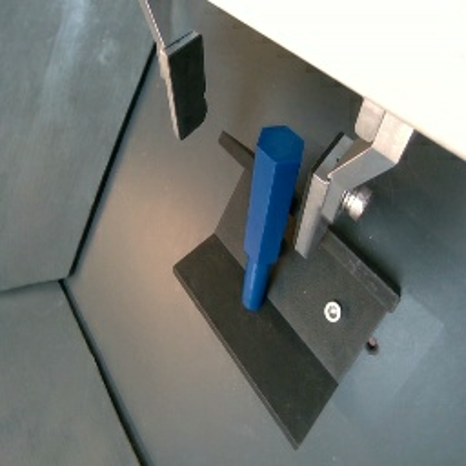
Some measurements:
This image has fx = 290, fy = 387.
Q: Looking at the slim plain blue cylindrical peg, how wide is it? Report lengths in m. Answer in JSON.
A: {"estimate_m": 0.020}
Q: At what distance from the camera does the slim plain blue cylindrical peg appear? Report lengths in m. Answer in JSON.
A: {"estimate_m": 0.121}
